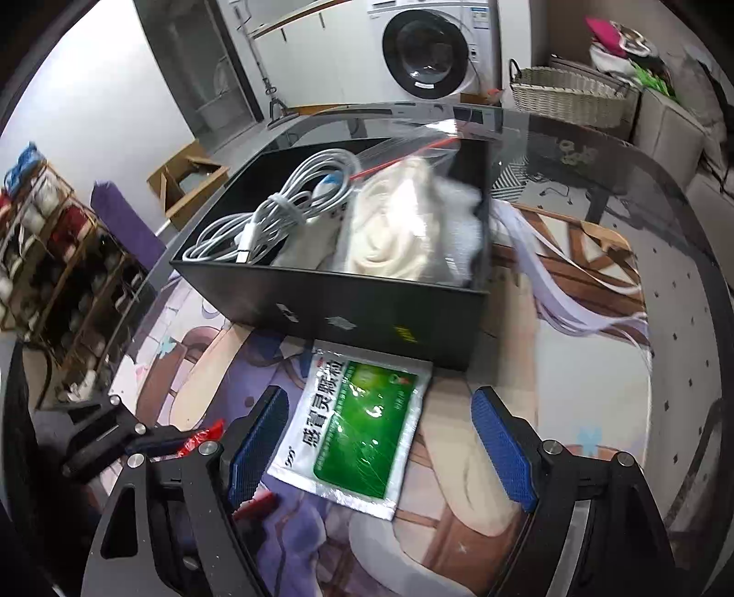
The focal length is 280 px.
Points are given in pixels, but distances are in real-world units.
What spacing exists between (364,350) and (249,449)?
9.4cm

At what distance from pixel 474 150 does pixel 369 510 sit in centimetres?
21.0

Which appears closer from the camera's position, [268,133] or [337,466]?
[337,466]

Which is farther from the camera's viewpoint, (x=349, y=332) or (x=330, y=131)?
(x=330, y=131)

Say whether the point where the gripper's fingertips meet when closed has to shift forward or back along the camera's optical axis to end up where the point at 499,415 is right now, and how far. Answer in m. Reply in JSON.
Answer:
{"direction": "back", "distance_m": 0.040}

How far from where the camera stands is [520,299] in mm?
163

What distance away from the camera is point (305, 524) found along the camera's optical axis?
4.63 inches

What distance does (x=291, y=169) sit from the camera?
7.63 inches

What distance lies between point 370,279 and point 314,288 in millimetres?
29

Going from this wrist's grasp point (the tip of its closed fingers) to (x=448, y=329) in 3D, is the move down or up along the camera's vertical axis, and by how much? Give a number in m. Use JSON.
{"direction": "up", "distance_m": 0.032}

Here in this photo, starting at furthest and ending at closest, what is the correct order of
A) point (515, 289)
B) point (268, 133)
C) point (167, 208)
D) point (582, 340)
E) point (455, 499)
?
point (268, 133) > point (167, 208) > point (515, 289) > point (582, 340) > point (455, 499)

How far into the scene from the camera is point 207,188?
0.89 metres

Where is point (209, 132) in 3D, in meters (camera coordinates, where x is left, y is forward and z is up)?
(1.376, 1.569, 1.489)

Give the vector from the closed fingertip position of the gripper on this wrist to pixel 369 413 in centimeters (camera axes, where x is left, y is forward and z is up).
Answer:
(0.7, 1.1, -1.2)

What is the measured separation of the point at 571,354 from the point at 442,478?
0.333 ft

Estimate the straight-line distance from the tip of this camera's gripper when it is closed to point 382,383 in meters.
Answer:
0.02

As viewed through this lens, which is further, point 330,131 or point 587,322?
point 330,131

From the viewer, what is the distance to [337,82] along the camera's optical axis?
1.29 metres

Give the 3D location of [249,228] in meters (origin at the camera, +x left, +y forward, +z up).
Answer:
(0.073, 0.138, 0.050)

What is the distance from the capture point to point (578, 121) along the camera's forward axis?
1.900ft

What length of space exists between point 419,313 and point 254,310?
0.11 metres

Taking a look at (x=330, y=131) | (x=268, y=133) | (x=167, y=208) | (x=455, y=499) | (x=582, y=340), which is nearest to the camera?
(x=455, y=499)

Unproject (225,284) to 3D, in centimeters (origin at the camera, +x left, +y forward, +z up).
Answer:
(8.7, 13.9, 1.9)

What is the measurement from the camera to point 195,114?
1469mm

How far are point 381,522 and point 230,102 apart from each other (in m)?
2.59

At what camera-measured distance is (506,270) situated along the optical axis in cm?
17.5

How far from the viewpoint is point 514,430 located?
0.08 metres
